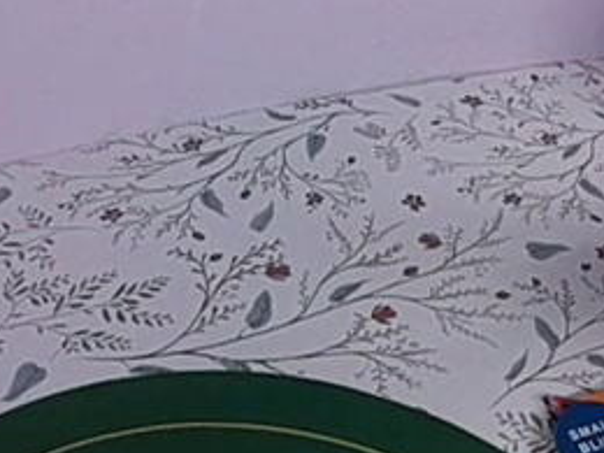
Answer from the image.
In this image, which is closer: the spot at pixel [279, 94] or the spot at pixel [386, 384]?
Answer:
the spot at pixel [386, 384]
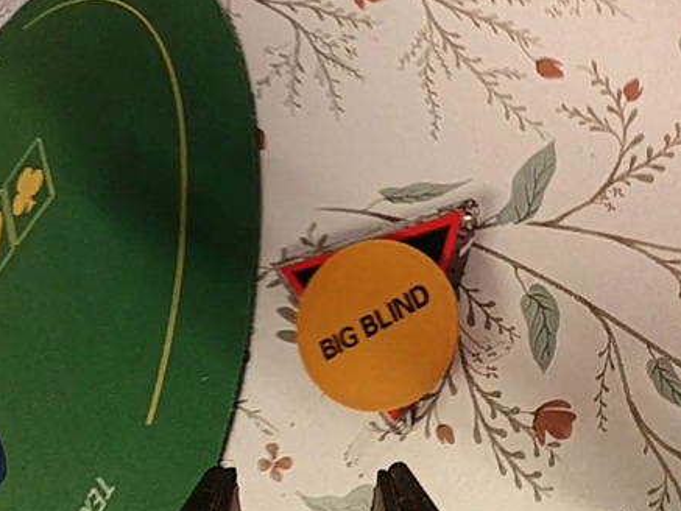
In this image, which is closer: the spot at pixel [218, 111] or the spot at pixel [519, 468]?
Answer:
the spot at pixel [519, 468]
